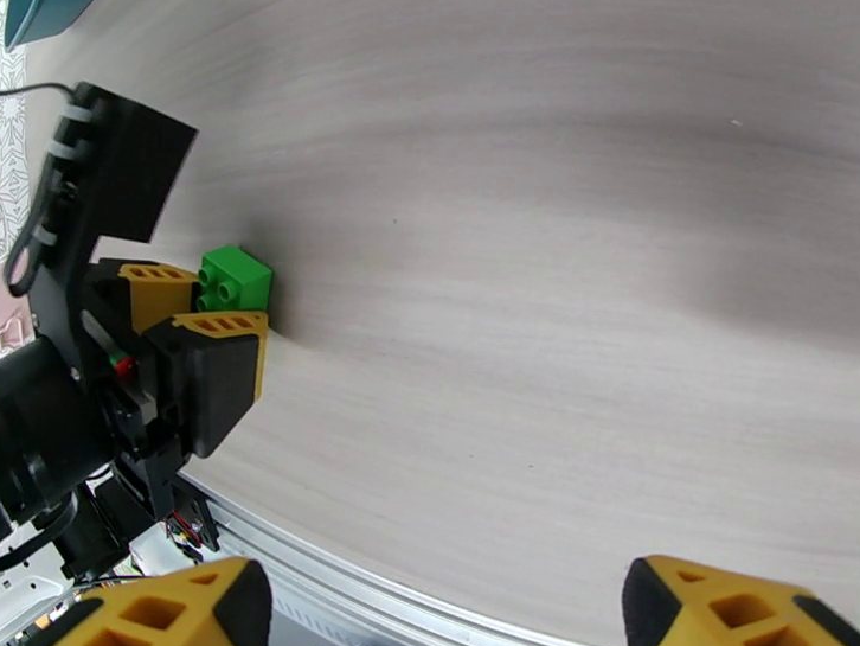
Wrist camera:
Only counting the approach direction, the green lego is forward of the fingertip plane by 13.8 centimeters.
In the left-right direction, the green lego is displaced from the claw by 10.0 centimeters left.
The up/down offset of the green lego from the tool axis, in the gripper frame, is 1.6 centimeters up.
